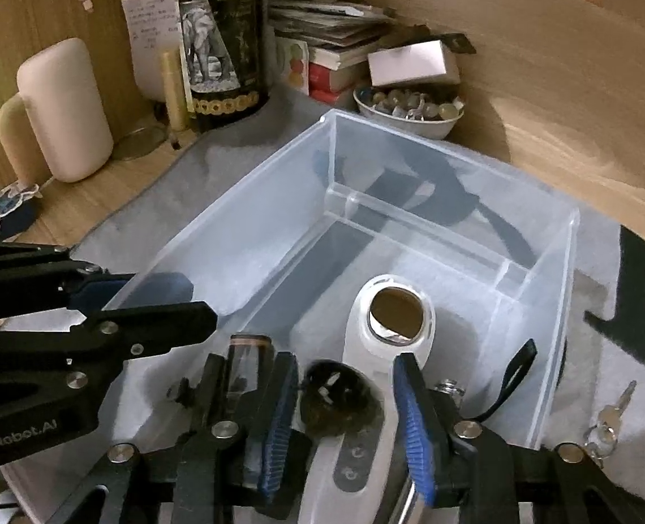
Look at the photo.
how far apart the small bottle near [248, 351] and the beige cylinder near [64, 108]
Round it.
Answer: roughly 0.31 m
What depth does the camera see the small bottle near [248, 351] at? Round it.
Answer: The small bottle near [248, 351] sits about 0.17 m away.
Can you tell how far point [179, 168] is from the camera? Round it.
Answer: 0.28 m.
